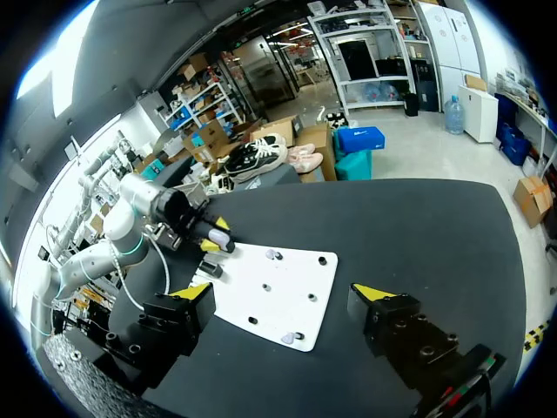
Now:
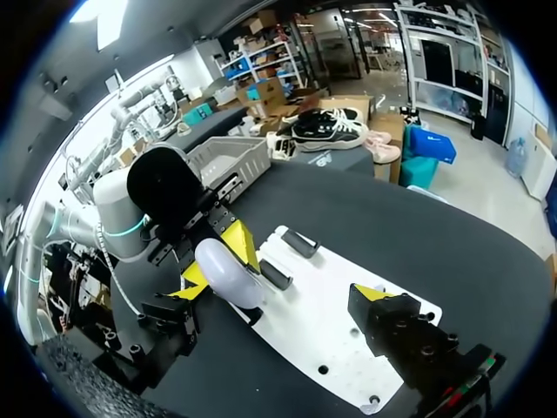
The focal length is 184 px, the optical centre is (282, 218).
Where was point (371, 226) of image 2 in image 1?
[274, 218]
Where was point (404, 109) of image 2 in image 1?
[330, 116]
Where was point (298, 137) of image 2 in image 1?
[230, 172]
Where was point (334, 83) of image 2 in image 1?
[270, 110]
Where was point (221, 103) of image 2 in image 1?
[171, 155]
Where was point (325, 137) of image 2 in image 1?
[251, 166]
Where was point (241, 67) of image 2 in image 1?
[183, 116]
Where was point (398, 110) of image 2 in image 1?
[325, 118]
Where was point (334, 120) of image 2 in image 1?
[256, 149]
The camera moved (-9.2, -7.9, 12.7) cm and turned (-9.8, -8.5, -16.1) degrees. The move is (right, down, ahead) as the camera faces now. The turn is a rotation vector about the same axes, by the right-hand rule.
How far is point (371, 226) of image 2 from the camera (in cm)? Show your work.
Match in image 1: (274, 218)
Lens distortion: too large to triangulate
Estimated depth ≈ 27.3 cm
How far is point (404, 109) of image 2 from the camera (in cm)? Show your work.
Match in image 1: (330, 116)
Lens distortion: too large to triangulate
Estimated depth ≈ 106.1 cm
